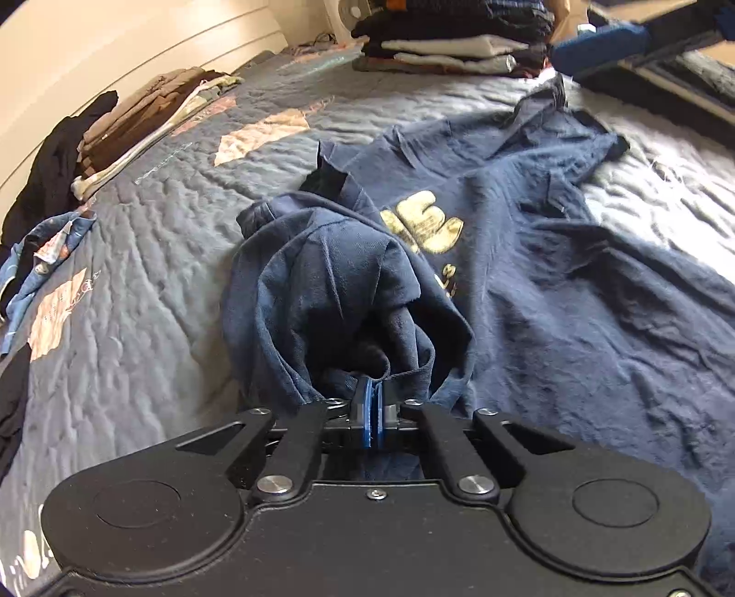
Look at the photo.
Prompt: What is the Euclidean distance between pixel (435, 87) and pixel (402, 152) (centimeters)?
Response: About 27.3 centimeters.

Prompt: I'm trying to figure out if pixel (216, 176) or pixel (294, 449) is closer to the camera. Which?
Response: Pixel (294, 449).

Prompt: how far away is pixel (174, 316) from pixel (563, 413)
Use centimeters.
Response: About 34.0 centimeters.

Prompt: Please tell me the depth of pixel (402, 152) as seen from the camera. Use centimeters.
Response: About 36.3 centimeters.

